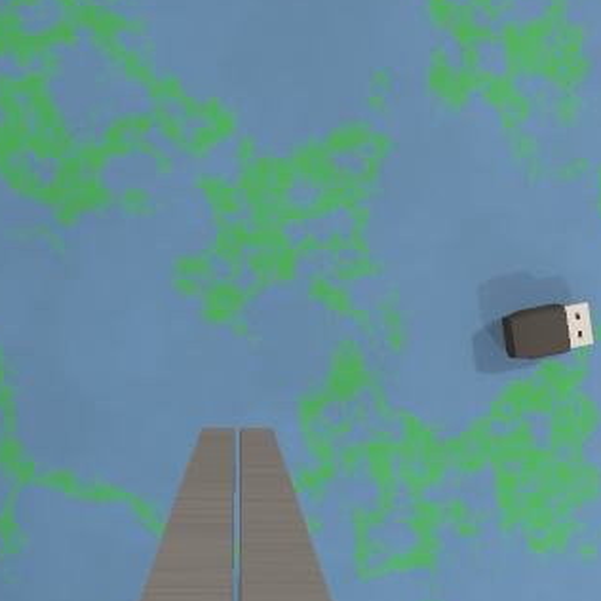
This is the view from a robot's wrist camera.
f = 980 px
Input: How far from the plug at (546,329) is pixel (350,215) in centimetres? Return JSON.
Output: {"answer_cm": 7.4}
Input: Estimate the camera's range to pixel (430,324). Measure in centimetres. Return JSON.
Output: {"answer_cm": 32.9}
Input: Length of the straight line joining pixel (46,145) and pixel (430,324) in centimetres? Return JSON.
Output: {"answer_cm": 13.7}
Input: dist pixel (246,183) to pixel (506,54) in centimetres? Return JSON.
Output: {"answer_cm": 9.6}
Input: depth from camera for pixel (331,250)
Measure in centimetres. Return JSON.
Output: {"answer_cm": 32.3}
